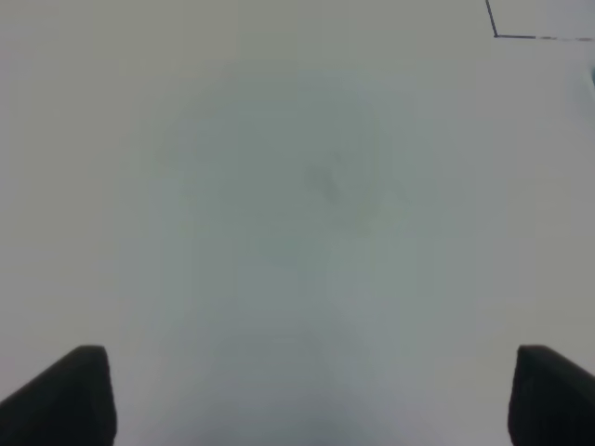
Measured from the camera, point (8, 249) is 36.4 cm away.
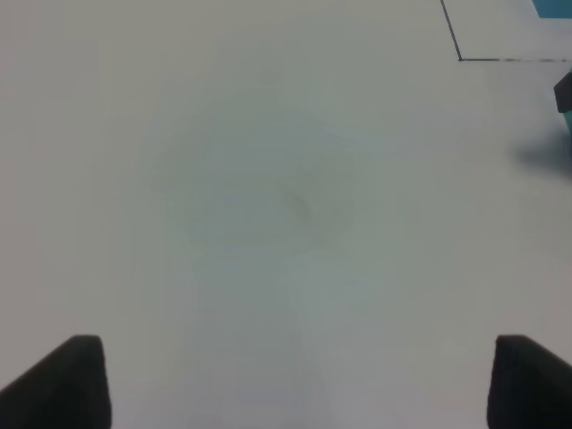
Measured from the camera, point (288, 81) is 49.2 cm away.
